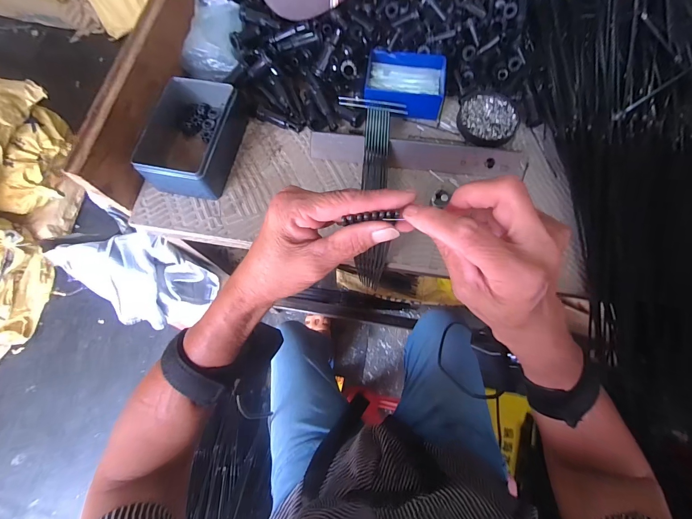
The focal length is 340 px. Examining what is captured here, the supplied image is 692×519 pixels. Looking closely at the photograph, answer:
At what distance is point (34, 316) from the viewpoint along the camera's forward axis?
46.90 inches

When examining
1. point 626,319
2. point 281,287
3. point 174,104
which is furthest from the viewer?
point 174,104

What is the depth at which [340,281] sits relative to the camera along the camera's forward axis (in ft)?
3.971

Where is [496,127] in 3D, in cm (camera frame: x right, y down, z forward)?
(21.8, -19.1, 49.1)

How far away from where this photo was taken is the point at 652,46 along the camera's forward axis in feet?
1.393

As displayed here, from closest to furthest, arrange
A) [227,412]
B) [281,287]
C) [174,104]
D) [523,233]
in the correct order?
[523,233] → [281,287] → [174,104] → [227,412]

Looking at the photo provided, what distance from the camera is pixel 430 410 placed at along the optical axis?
584 millimetres

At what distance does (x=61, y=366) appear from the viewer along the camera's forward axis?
1.156 m

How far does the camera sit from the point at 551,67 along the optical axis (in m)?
0.473

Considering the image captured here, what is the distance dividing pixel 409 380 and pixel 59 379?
1.207 metres

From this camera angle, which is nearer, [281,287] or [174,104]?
[281,287]

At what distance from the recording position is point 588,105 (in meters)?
0.439

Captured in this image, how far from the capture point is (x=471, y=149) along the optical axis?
1.524ft

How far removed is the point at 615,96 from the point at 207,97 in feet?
1.794

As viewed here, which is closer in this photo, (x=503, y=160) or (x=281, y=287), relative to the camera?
(x=281, y=287)

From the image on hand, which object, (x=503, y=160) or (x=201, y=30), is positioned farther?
(x=201, y=30)

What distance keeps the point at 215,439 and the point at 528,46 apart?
111.7cm

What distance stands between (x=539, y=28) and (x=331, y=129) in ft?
1.091

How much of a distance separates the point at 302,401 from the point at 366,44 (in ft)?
1.913

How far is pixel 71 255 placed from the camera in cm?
58.1

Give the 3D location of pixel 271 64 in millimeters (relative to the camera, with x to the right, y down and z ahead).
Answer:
(-111, -290, 503)

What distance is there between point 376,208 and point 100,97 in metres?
0.406

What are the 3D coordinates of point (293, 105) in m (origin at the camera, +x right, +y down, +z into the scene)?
(-0.077, -0.228, 0.500)
